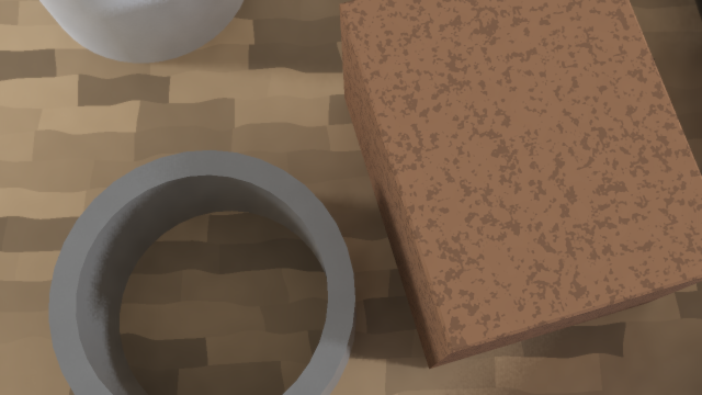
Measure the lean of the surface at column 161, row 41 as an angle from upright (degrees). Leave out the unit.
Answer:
1
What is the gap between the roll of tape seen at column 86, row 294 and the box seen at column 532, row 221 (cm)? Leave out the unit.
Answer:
1.7
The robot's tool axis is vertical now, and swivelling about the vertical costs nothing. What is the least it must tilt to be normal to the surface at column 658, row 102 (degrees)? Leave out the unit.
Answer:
0
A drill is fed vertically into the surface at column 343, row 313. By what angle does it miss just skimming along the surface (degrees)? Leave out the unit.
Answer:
90
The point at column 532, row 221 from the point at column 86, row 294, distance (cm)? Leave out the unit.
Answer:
13.8
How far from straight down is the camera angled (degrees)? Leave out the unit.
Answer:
14
